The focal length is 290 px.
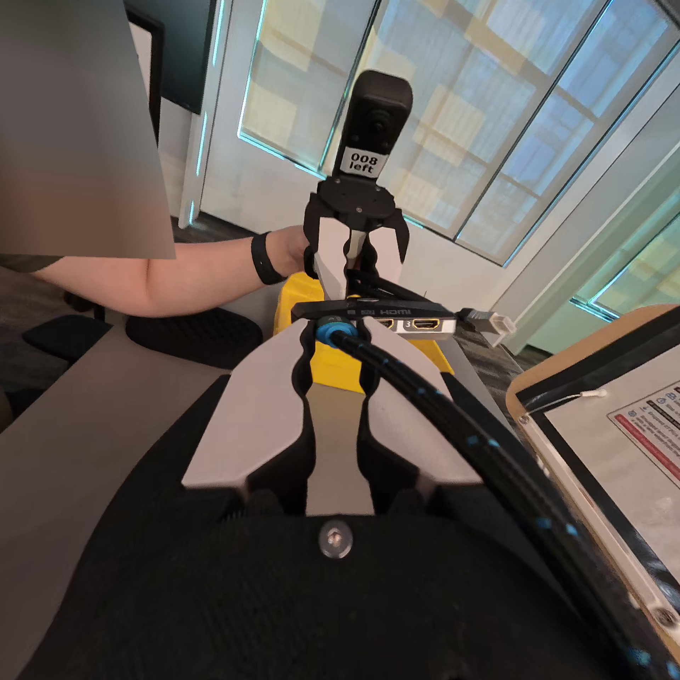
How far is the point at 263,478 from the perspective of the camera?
65 mm

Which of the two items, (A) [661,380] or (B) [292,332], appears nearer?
(B) [292,332]

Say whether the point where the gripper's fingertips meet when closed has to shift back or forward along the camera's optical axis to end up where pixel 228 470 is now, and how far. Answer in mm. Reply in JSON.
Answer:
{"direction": "back", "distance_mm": 80}

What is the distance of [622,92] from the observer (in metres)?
2.42

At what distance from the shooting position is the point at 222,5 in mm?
1781

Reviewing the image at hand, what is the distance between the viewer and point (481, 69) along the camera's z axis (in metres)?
2.26

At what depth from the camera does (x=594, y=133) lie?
2586 mm

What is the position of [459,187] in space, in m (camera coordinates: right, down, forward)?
(1.151, -1.471, 2.746)

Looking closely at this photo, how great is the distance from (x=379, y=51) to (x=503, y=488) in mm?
3040

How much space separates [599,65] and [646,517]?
3.62 meters

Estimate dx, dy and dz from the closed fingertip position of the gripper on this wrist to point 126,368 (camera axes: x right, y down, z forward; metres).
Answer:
(-0.264, 0.043, 0.210)

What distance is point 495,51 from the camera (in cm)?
220.1

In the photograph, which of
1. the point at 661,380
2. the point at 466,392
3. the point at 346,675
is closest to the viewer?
the point at 346,675

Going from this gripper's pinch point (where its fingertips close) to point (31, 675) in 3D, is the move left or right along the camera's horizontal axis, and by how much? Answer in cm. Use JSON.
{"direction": "left", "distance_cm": 4.2}

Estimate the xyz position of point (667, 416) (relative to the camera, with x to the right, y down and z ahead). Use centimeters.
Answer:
(33.9, 8.0, 29.6)

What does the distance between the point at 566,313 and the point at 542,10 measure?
9.648ft

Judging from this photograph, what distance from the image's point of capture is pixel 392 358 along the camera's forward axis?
3.63 inches

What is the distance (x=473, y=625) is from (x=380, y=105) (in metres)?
0.27

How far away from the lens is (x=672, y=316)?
33.6 cm

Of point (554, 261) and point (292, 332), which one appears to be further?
point (554, 261)

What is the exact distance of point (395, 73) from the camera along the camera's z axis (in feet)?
7.30

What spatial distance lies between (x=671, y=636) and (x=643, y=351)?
0.27 metres

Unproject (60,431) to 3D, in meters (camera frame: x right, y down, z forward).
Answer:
(-0.270, 0.089, 0.275)

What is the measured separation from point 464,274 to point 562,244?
0.94 metres

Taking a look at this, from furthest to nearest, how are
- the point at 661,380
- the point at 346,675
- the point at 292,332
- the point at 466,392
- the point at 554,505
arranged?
the point at 661,380 > the point at 292,332 > the point at 466,392 > the point at 554,505 > the point at 346,675

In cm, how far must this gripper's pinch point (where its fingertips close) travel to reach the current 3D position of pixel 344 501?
27.7

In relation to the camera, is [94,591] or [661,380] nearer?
[94,591]
